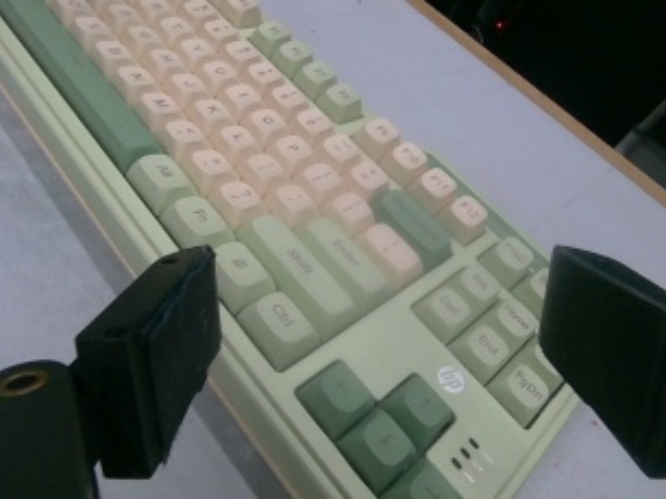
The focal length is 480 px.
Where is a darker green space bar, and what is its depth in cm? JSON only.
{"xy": [120, 134], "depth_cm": 17.6}
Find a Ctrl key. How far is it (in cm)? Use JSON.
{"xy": [275, 323], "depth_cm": 14.7}
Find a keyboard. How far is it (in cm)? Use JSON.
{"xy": [399, 399], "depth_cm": 14.7}
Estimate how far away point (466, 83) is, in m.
0.400
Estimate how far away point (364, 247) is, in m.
0.184
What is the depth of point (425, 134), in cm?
31.8
